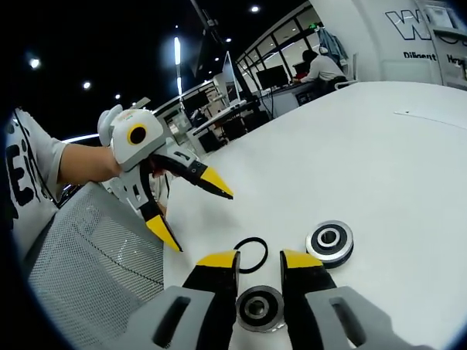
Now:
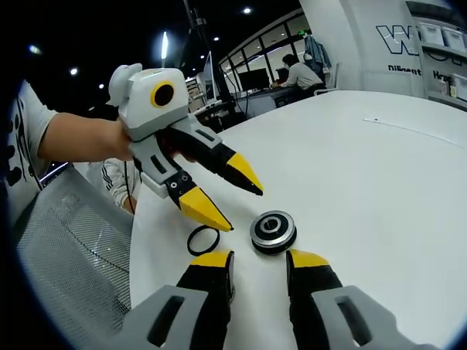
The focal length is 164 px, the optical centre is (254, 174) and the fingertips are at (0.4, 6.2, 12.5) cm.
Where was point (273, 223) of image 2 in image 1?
[330, 235]
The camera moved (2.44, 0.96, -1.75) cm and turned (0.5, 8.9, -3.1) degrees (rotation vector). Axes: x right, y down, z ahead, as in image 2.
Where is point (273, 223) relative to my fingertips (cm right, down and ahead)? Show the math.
Match in image 1: (330, 235)
Lens distortion: too large to triangulate
Depth by eye ≈ 14.6 cm
Right of the camera ≈ 1.7 cm
Down from the camera ≈ 4.6 cm
From the fingertips = (right, down, depth) - fingertips = (1.7, 4.6, 14.6) - (0.4, 6.2, 12.5) = (1.3, -1.6, 2.1) cm
Between the fingers? no
